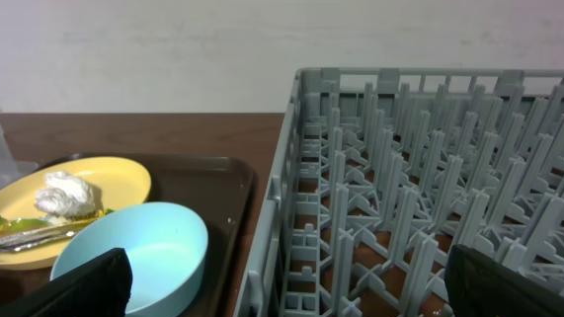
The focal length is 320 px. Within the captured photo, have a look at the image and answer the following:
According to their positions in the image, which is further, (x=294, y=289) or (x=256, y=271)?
(x=294, y=289)

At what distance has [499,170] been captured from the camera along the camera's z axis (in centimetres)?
40.9

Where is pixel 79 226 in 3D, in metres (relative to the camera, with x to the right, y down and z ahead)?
(-0.210, 0.071, 0.330)

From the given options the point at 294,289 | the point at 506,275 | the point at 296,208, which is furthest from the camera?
the point at 296,208

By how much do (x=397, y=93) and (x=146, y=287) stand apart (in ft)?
1.40

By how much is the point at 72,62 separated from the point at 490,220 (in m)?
0.69

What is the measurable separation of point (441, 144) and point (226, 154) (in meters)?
0.29

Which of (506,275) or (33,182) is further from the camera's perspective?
(33,182)

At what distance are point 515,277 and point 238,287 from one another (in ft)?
0.81

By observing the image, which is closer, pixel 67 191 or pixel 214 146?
pixel 67 191

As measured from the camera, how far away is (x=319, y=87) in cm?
51.3

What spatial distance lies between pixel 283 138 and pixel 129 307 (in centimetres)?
19.9

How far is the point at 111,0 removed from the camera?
0.52 metres

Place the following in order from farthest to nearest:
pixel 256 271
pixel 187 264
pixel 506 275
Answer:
pixel 187 264, pixel 256 271, pixel 506 275

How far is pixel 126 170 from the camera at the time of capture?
0.41 metres

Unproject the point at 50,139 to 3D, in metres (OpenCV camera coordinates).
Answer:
(-0.389, -0.032, 0.535)

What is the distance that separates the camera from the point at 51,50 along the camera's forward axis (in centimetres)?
57.3

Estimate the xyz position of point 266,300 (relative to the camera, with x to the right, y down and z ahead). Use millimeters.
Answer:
(-9, 85, 191)

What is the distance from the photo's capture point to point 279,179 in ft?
0.85

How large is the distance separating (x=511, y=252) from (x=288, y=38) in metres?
0.45

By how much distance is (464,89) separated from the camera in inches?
20.54

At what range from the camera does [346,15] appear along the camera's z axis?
51.4 centimetres

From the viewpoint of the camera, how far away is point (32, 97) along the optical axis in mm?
622
